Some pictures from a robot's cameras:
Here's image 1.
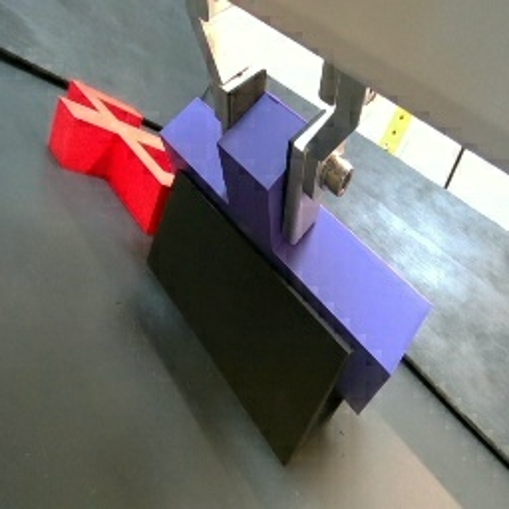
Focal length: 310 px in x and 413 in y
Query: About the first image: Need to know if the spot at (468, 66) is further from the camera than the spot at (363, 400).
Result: No
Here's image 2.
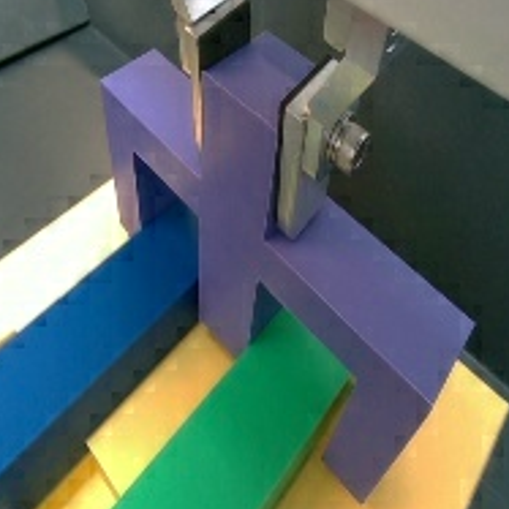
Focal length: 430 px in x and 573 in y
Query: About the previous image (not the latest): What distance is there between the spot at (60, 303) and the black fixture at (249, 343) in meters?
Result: 0.083
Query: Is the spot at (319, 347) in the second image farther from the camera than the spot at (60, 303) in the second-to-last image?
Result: Yes
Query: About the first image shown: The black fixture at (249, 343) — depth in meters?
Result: 0.146
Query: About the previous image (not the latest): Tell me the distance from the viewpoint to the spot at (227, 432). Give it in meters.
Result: 0.129
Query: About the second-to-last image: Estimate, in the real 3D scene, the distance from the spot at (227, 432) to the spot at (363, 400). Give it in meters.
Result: 0.069
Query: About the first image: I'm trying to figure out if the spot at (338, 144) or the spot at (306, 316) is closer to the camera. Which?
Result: spot at (338, 144)
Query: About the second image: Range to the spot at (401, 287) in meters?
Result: 0.135
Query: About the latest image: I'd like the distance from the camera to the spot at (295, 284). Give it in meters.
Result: 0.136
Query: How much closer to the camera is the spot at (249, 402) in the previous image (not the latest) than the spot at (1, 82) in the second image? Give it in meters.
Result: 0.252
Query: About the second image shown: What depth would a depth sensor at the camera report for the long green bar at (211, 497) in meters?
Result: 0.149
